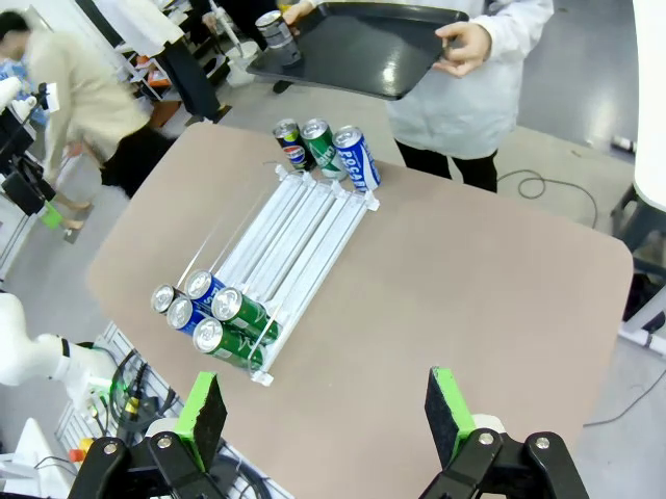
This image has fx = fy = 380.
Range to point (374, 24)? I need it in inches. About 23.4 inches.
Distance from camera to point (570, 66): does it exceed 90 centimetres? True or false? true
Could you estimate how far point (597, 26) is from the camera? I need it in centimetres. Depth: 185.9 centimetres.
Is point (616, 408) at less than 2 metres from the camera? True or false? true
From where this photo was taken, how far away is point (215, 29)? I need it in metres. The depth is 2.791 metres.
